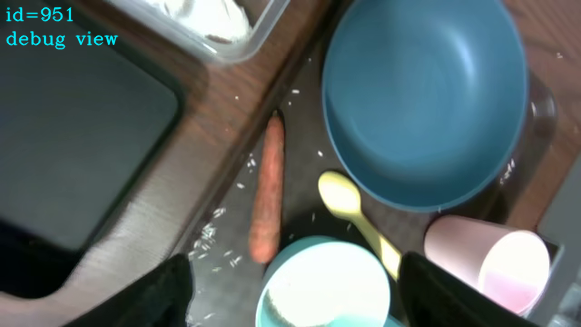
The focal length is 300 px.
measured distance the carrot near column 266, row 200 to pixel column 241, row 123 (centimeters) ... 7.1
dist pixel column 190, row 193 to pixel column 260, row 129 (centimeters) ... 8.3
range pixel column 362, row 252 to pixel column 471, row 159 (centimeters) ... 14.8
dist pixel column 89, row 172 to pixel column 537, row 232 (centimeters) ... 49.4
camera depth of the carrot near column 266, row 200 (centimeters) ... 25.2
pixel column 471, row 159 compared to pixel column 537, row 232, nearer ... pixel column 471, row 159
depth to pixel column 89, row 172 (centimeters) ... 23.3
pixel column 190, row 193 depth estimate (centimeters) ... 25.7
